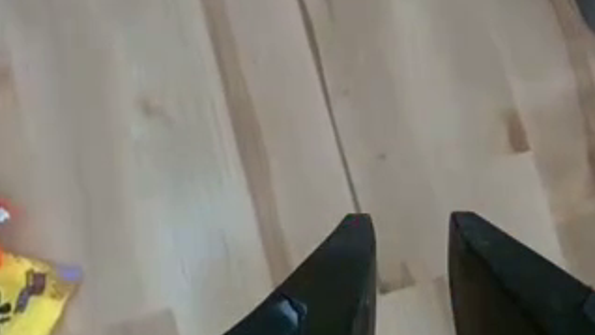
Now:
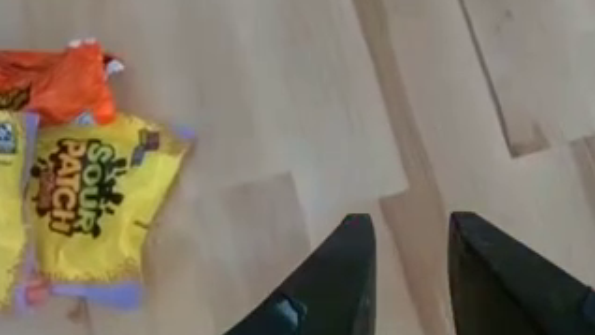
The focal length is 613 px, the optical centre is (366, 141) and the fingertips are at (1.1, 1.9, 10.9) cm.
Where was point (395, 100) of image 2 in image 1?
[272, 239]
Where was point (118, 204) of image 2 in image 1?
out of view
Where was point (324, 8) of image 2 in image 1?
[208, 149]
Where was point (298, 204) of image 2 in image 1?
out of view
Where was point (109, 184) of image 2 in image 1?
out of view
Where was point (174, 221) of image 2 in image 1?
out of view
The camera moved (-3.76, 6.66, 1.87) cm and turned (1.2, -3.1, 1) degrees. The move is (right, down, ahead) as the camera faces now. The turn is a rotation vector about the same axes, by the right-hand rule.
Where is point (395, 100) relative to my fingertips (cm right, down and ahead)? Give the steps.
Same point in image 1: (272, 239)
Lens distortion: small
Corrected for the turn = (272, 239) rotated by (-1.2, 3.1, -1) degrees = (307, 253)
Shift in y = 253 - 100 = 153 px
Pixels from centre = 253 - 141 = 112 px
Depth = (focal length * move down - pixels from centre * move ahead) / shift = (613 * 6.66 - 112 * 1.87) / 153 = (4082.58 - 209.44) / 153 = 3873.14 / 153 = 25.3 cm
Right of the camera = (x - centre x) * depth / focal length = (395 - 366) * 25.3 / 613 = 1.2 cm
Down from the camera = (y - centre y) * depth / focal length = (100 - 141) * 25.3 / 613 = -1.7 cm
From the fingertips = (right, down, depth) - fingertips = (1.2, -1.7, 25.3) - (1.1, 1.9, 10.9) = (0.1, -3.6, 14.4) cm
Between the fingers? no
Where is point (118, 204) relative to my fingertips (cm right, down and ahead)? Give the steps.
Same point in image 1: out of view, so can't triangulate
Estimated depth: about 22.4 cm
Right of the camera = (x - centre x) * depth / focal length = (118 - 366) * 22.4 / 613 = -9.1 cm
Down from the camera = (y - centre y) * depth / focal length = (204 - 141) * 22.4 / 613 = 2.3 cm
From the fingertips = (right, down, depth) - fingertips = (-9.1, 2.3, 22.4) - (1.1, 1.9, 10.9) = (-10.2, 0.4, 11.5) cm
Between the fingers? no
